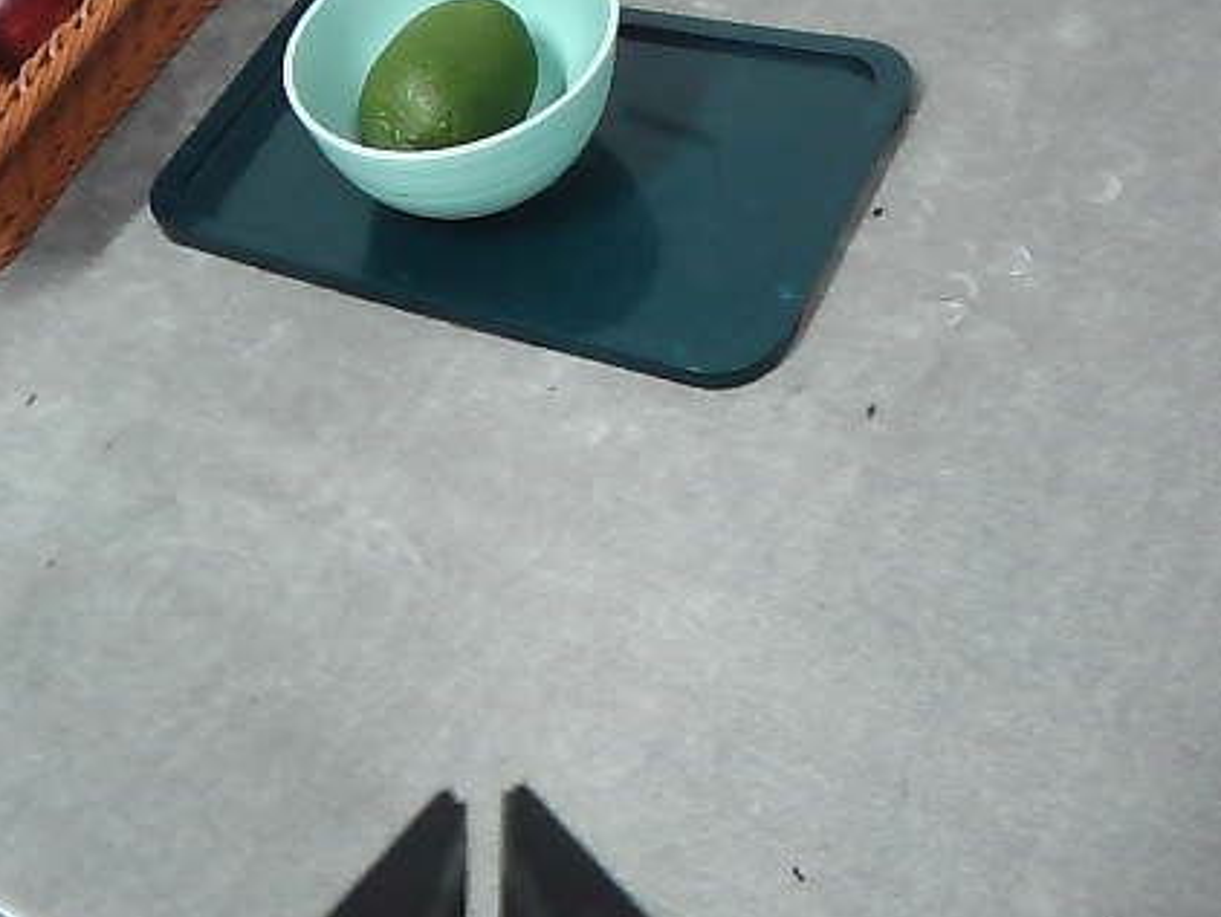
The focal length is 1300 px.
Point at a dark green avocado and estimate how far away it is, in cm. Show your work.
Position in the image: (449, 73)
Edges: (368, 73), (536, 73)
Apparent size = 536 - 368 = 168 px
Physical size ~ 5.9 cm
Distance = focal length * physical size / apparent size = 1300 * 5.9 / 168 = 45.7 cm
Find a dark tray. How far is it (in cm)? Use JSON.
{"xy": [716, 209], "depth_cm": 46.4}
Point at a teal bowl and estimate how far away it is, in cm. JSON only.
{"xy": [449, 166], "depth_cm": 42.8}
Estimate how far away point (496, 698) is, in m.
0.383
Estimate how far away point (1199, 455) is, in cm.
37.9
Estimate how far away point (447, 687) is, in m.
0.389
